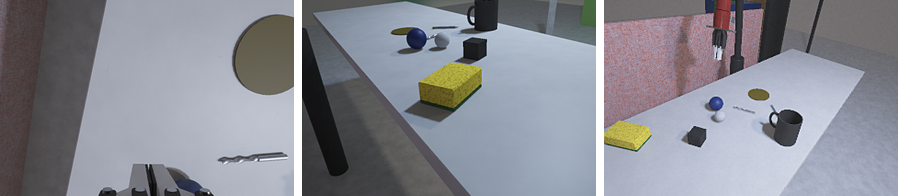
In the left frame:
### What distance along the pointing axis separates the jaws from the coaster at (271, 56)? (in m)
0.136 m.

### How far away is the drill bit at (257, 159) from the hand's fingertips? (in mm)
240 mm.

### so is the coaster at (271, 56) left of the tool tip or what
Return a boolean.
False

